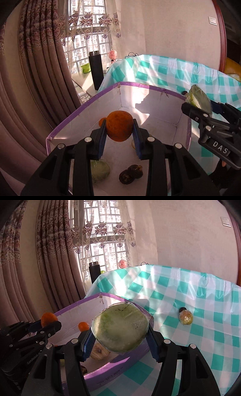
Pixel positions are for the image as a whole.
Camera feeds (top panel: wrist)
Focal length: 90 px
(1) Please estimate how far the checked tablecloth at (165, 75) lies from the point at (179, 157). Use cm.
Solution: Roughly 52.4 cm in a straight line.
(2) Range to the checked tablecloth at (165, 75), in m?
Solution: Maybe 0.486 m.
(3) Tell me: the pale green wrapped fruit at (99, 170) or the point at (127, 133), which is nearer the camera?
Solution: Going with the point at (127, 133).
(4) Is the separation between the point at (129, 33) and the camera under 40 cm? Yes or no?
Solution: No.
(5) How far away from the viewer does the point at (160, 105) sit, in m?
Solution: It's about 0.295 m away.
